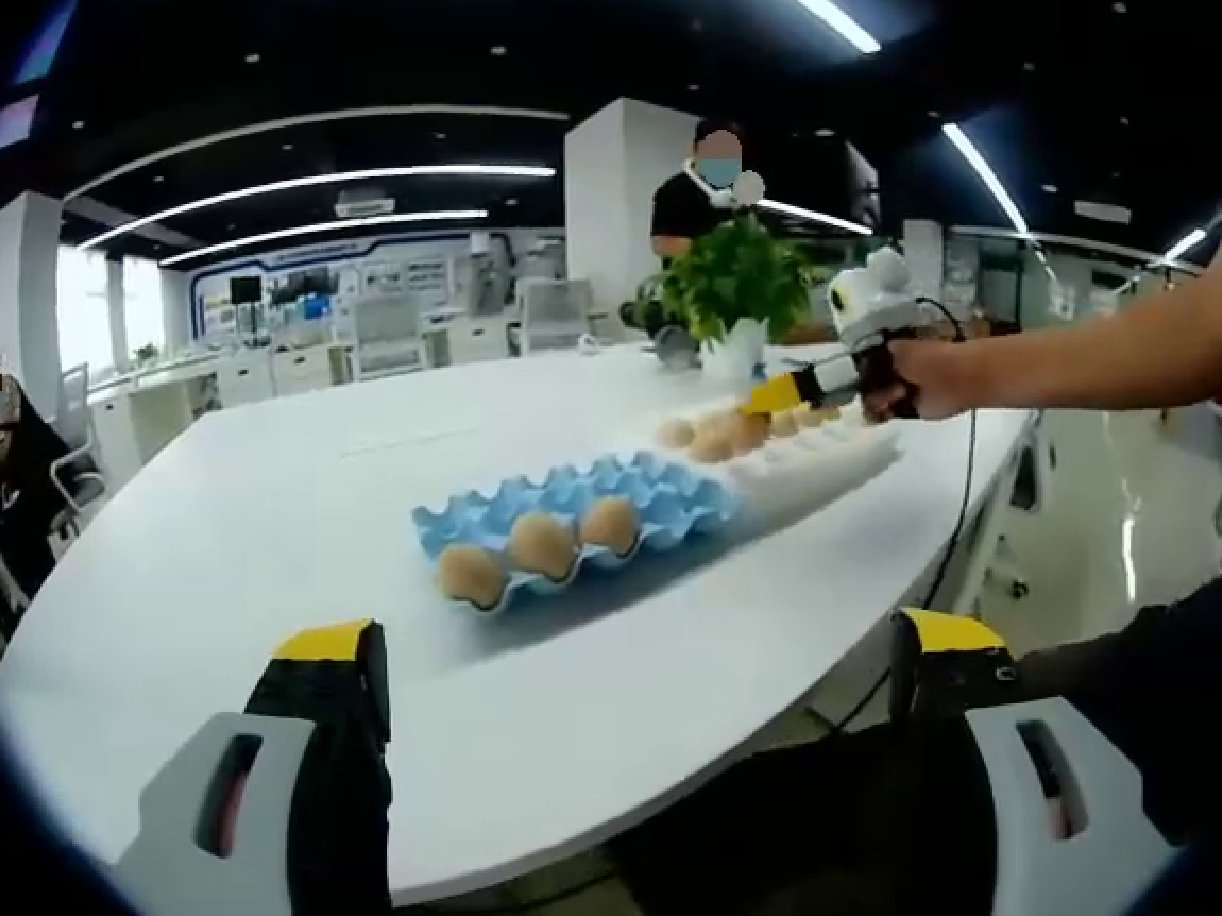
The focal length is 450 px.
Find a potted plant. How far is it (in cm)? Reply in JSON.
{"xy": [736, 287], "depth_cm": 82.1}
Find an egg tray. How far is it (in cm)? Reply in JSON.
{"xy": [681, 502], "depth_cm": 35.7}
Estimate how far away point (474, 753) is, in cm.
16.3
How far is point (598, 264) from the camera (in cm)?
368.2
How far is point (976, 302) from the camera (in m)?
5.79
